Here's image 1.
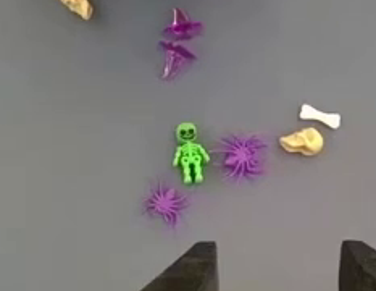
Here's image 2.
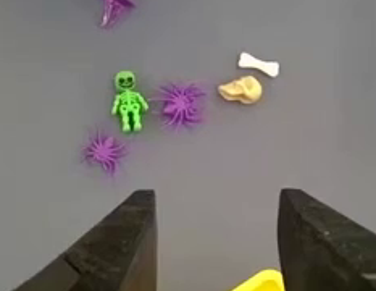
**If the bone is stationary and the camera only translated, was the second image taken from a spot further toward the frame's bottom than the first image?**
Yes.

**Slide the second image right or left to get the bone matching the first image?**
Right.

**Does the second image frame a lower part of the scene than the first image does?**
Yes.

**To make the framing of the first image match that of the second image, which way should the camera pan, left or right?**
Right.

